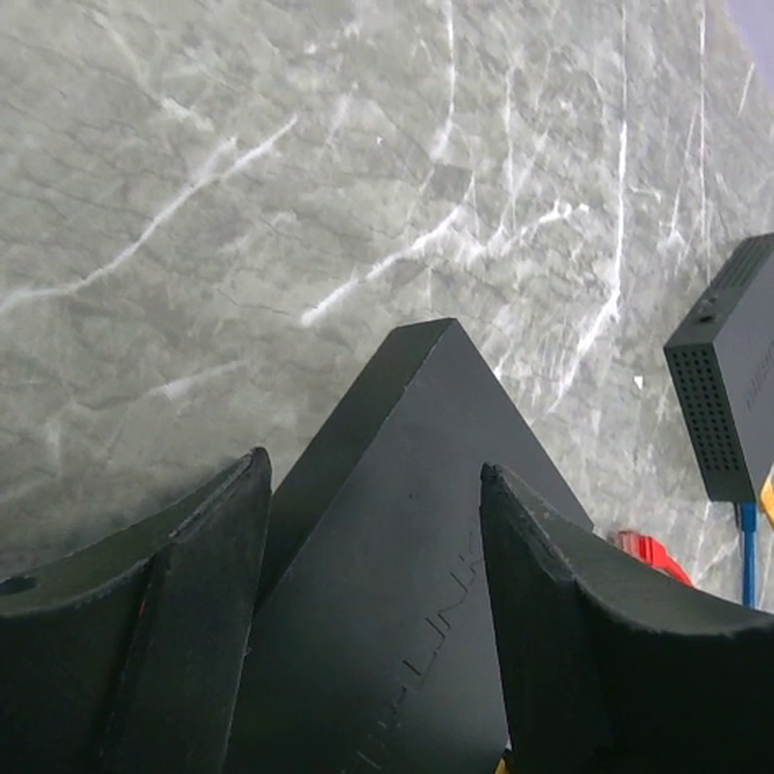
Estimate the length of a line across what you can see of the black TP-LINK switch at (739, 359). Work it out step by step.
Actual size ≈ 12.5 cm
Endpoints: (721, 270), (765, 479)
Size in pixels = √((765 - 721)² + (479 - 270)²) = 214 px
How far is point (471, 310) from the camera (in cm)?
22.6
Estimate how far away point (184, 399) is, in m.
0.15
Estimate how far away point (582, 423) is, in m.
0.27
